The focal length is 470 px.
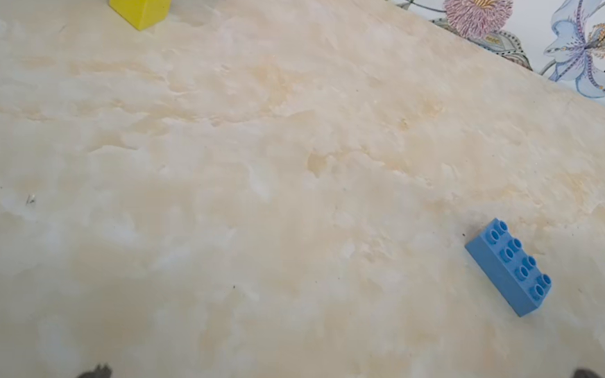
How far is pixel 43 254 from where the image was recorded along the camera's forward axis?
241 mm

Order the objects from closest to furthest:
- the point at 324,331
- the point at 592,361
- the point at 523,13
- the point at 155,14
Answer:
the point at 324,331
the point at 155,14
the point at 592,361
the point at 523,13

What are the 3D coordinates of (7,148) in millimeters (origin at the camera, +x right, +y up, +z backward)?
(-154, 22, -259)

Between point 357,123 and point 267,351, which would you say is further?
point 357,123

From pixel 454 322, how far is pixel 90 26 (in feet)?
1.030

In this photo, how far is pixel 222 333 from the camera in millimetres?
257

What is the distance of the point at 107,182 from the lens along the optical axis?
0.273m

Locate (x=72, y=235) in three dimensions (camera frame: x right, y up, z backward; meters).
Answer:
(-0.115, -0.020, -0.251)

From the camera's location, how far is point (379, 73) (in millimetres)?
442

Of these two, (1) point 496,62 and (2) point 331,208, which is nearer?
(2) point 331,208

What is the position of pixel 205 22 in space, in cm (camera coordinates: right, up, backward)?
(-7.7, 12.8, -37.4)

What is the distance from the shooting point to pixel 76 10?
32.5cm

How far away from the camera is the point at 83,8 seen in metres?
0.328

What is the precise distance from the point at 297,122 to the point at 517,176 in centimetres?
24.1

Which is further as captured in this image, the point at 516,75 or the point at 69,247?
the point at 516,75

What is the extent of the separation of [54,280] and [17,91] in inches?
4.33

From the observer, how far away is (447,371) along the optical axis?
0.304 meters

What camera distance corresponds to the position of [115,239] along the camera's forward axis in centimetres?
25.9

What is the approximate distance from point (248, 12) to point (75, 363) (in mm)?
287

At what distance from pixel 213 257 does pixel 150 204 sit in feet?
0.150

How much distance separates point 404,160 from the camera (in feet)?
1.287

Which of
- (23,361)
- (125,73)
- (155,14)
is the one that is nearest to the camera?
(23,361)

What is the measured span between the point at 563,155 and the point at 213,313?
443 millimetres
